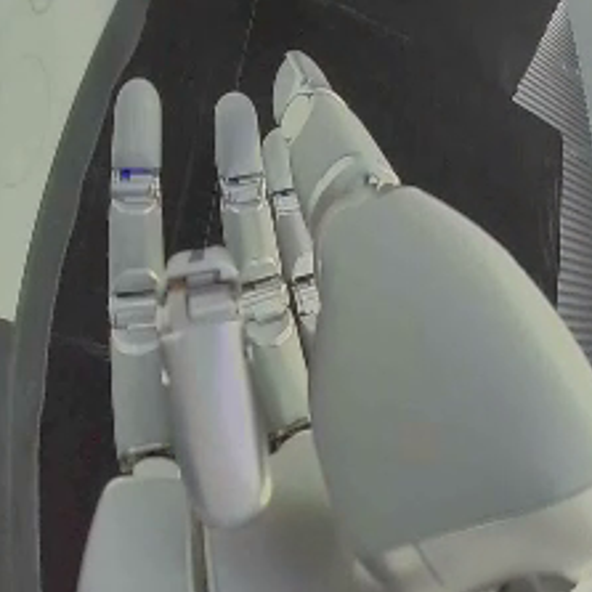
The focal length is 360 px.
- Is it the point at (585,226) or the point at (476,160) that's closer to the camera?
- the point at (476,160)
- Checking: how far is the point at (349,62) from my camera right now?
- 89.9 cm
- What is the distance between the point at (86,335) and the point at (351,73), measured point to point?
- 83.8 cm
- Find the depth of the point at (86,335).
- 72.8 cm
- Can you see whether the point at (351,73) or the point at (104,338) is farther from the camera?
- the point at (351,73)
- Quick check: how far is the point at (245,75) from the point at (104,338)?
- 59.9 cm
